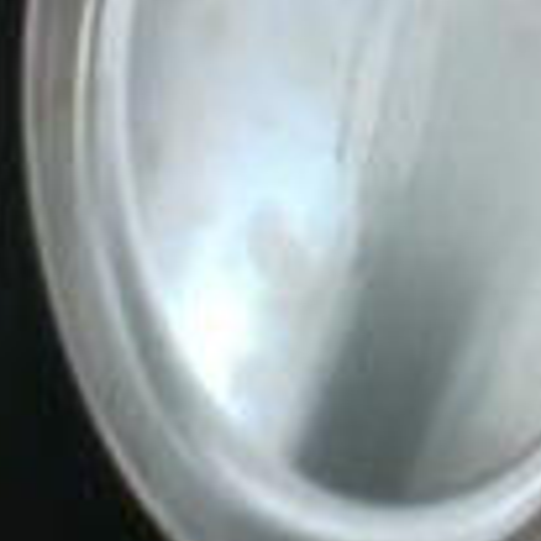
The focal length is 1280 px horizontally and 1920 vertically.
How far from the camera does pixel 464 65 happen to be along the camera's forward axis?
0.977ft

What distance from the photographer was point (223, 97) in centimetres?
29.9

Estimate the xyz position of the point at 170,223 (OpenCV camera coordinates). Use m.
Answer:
(-0.023, -0.007, 0.299)

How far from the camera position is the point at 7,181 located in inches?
11.87

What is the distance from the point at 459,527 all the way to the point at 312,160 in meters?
0.07

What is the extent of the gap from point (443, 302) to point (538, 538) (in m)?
0.04

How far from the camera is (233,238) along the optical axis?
298 millimetres

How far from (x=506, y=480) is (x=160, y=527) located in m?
0.08

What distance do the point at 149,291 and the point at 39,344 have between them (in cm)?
2.7

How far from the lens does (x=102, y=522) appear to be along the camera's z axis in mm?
299

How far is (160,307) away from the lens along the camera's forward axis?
29.7 centimetres

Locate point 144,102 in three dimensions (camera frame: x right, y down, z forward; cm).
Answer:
(-2.9, -2.6, 30.0)

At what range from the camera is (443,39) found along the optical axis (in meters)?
0.30

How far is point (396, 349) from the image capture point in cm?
29.6

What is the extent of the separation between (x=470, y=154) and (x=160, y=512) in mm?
89

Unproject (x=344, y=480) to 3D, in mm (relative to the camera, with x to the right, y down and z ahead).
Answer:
(17, 32, 296)

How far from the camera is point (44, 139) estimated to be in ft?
0.96

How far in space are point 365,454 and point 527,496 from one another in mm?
38
